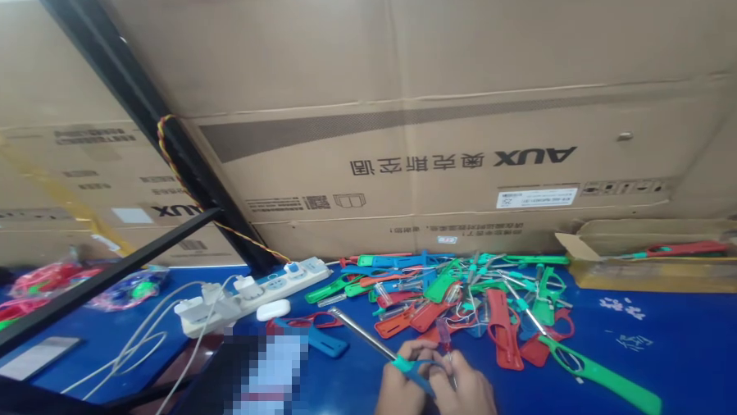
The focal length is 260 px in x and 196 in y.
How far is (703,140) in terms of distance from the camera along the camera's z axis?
14.40 inches

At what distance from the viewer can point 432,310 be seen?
44.2 centimetres

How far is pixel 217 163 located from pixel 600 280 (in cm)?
77.4

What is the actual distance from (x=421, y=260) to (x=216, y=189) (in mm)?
451

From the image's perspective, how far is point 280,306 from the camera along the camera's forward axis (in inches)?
21.14

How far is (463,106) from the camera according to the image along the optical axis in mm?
395

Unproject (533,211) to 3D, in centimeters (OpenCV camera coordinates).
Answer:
(33.7, 1.1, 49.3)

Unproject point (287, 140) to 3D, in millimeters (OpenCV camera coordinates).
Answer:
(-130, -147, 480)

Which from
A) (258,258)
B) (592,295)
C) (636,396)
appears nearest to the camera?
(636,396)

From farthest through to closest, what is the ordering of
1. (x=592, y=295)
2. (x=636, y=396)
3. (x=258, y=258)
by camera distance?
(x=258, y=258) → (x=592, y=295) → (x=636, y=396)

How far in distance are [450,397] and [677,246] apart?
0.593 meters

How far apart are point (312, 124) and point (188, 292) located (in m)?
0.601

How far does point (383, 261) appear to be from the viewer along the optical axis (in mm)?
579

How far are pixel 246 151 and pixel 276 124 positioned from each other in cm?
8.9

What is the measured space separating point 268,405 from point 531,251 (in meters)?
0.620

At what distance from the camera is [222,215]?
0.574m

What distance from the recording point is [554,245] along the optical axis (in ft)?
1.801

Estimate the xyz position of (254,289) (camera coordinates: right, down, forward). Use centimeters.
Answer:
(-22.4, 22.2, 55.3)

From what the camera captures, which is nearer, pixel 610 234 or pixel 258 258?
pixel 610 234

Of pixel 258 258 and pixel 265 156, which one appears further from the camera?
pixel 258 258

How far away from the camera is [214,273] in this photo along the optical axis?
68.8 cm

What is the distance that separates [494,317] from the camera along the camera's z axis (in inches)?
16.00

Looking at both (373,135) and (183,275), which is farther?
(183,275)
